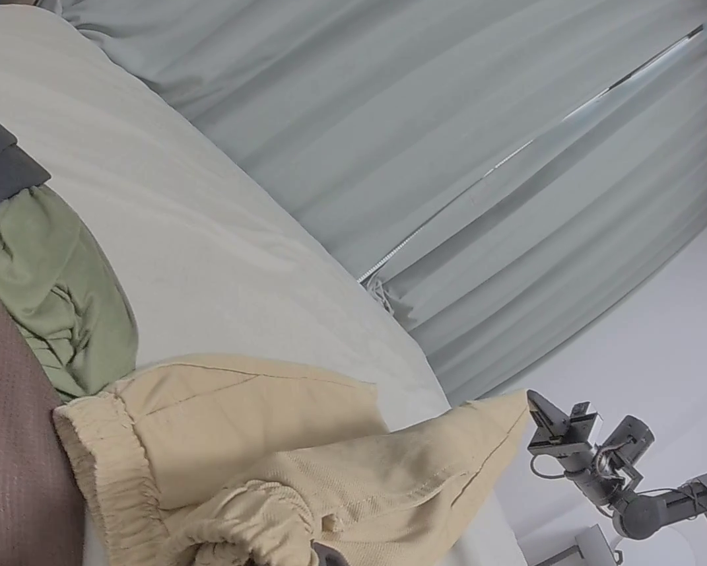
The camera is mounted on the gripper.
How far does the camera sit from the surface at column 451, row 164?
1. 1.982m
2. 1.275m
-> 2.
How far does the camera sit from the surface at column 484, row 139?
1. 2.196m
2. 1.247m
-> 2.
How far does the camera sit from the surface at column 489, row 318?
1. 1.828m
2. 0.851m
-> 1.
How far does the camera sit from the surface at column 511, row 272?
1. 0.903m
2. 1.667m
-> 2.
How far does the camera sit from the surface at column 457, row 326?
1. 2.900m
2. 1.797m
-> 2.
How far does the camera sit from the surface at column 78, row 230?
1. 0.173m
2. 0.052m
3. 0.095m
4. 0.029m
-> 1.
